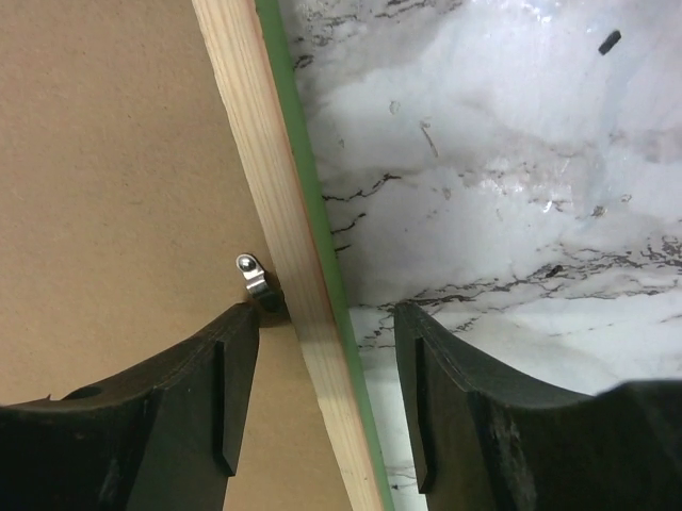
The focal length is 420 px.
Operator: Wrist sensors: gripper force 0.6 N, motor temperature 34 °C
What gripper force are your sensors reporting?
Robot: My gripper force reading is 0.6 N.
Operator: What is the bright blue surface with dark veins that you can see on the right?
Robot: It's white and grey, not blue.
Operator: Say the depth of the point at 165,322. Give it in inches. Leave out the unit.
Robot: 6.6
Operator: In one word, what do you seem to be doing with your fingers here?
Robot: Grasping
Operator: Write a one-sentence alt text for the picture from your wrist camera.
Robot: Two dark gripper fingers are positioned on either side of a wooden edge with a green side, above a white marble-patterned surface.
Operator: Range to the metal clip at 253,273, in inches? Leave out the unit.
Robot: 5.9
